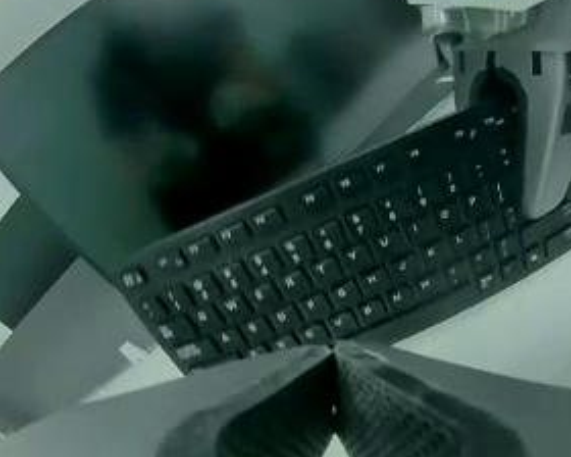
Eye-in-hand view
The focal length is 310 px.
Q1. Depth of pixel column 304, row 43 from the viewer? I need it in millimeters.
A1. 364mm.

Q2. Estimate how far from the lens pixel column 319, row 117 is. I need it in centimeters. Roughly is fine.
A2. 40cm.

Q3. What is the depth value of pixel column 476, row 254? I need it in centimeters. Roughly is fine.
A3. 17cm.

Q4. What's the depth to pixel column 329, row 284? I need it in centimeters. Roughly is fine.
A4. 17cm.

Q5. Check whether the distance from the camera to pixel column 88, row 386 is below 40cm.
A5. No.

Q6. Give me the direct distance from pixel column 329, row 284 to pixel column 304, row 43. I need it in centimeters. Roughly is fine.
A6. 33cm.

